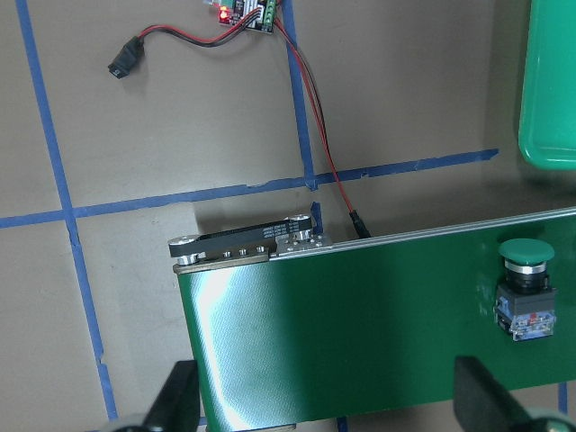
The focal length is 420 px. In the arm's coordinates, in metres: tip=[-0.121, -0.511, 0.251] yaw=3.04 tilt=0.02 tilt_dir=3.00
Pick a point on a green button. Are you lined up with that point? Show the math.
Green button: at (523, 251)
Where the gripper would land: (301, 262)
Error right in the picture ≈ 0.176 m
Error up in the picture ≈ 0.007 m
Picture right, in the arm's axes = (cos(yaw), sin(yaw)) = (cos(3.04), sin(3.04)) = (-0.995, 0.101)
Picture up, in the arm's axes = (-sin(yaw), cos(yaw)) = (-0.101, -0.995)
Move = error right × picture right + error up × picture up = 0.176 × (-0.995, 0.101) + 0.007 × (-0.101, -0.995) = (-0.176, 0.011) m
Goal = tip + move = (-0.121, -0.511) + (-0.176, 0.011) = (-0.297, -0.500) m
Length of the move = √((-0.176)² + 0.011²) = 0.176 m
Lined up (within 0.02 m)? 0.176 ≥ 0.02, so no
